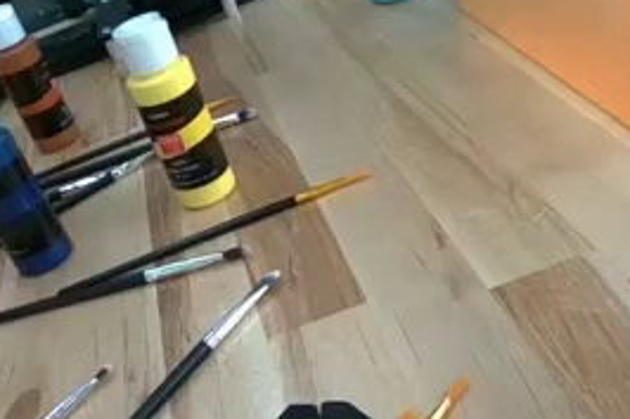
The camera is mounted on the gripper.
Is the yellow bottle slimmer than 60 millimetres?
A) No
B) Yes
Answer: B) Yes
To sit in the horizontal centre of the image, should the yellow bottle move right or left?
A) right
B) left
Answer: A) right
